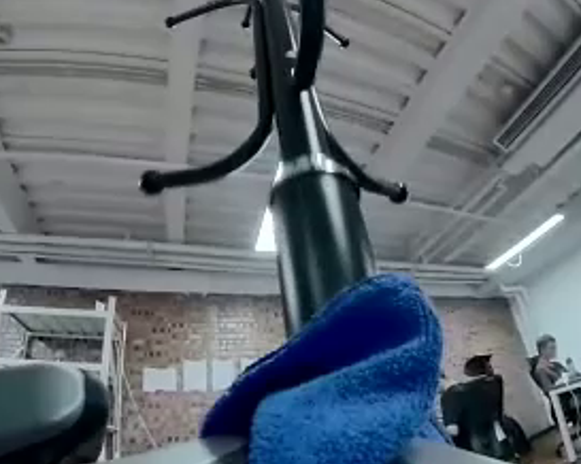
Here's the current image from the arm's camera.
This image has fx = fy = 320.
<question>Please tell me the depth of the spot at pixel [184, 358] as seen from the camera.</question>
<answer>approx. 2979 millimeters</answer>
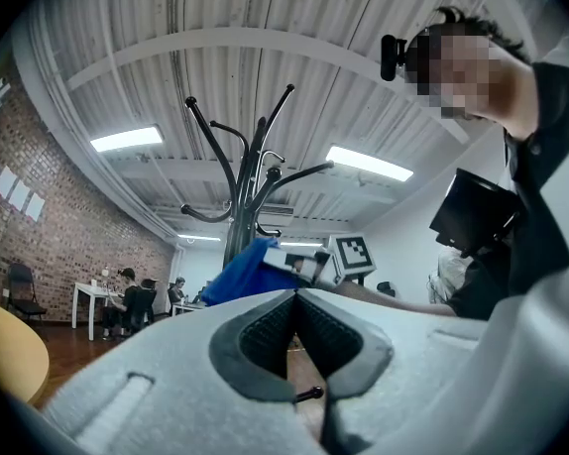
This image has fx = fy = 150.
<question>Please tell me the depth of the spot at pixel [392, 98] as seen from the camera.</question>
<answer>approx. 1087 millimeters</answer>
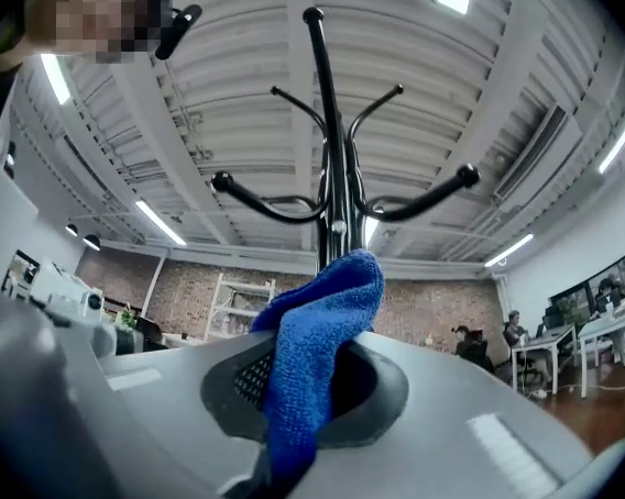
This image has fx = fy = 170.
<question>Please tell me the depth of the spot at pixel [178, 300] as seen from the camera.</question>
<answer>approx. 3048 millimeters</answer>
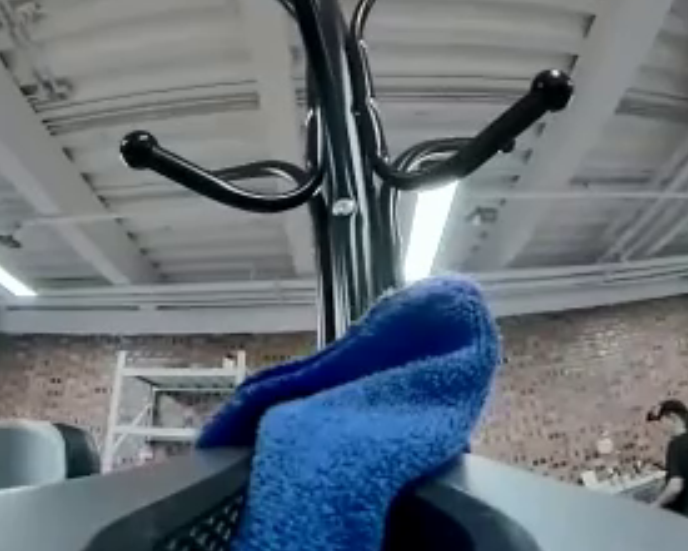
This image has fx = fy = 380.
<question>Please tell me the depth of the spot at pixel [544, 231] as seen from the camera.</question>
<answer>approx. 3341 millimeters</answer>
